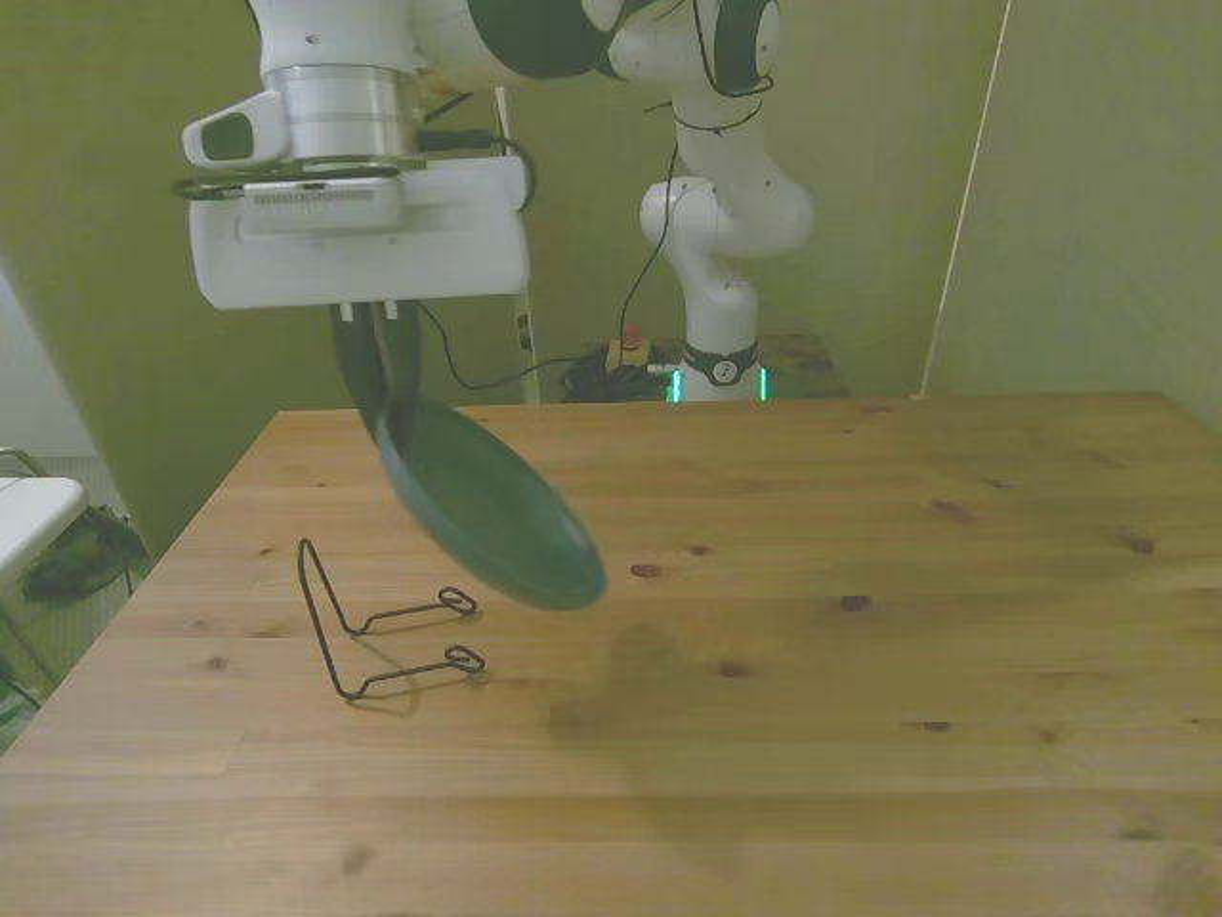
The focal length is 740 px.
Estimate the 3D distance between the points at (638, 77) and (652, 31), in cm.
6.2
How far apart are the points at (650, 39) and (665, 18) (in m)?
0.035
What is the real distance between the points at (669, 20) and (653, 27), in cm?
2.3
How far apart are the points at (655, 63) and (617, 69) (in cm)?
5.4
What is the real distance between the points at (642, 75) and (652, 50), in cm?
3.8
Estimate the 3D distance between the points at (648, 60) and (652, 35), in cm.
2.5
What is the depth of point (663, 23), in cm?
73.9
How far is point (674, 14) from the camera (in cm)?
73.0
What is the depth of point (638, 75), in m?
0.806
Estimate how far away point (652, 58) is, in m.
0.773
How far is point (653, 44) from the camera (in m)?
0.761
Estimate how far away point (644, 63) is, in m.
0.783
